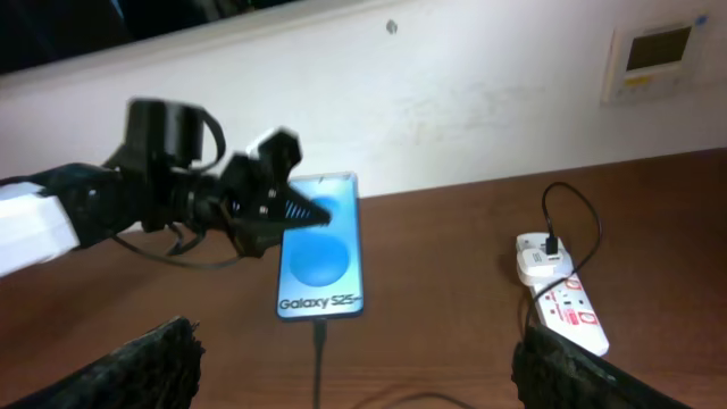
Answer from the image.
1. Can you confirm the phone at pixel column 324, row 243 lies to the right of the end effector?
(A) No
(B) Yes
(A)
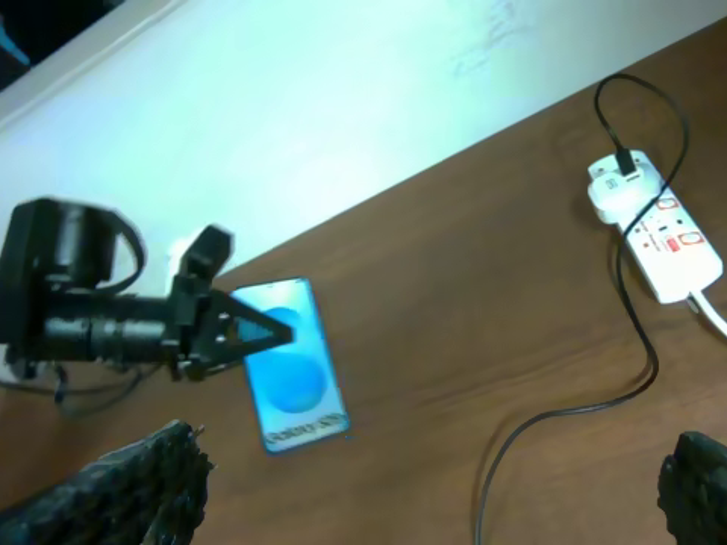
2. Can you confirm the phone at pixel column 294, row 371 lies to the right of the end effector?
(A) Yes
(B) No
(B)
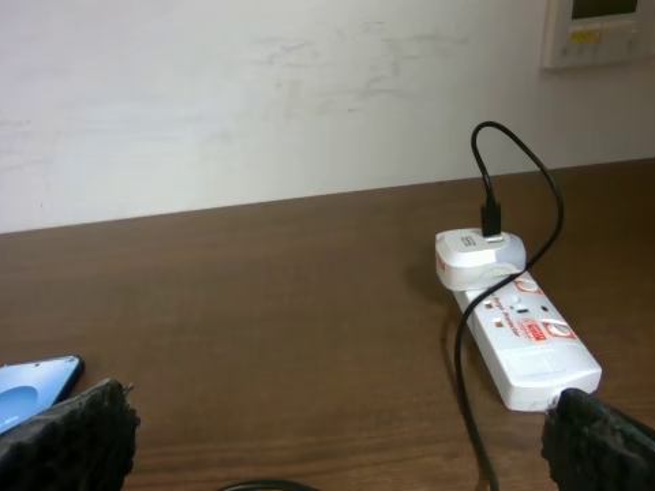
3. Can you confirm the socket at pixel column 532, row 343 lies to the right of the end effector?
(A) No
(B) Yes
(B)
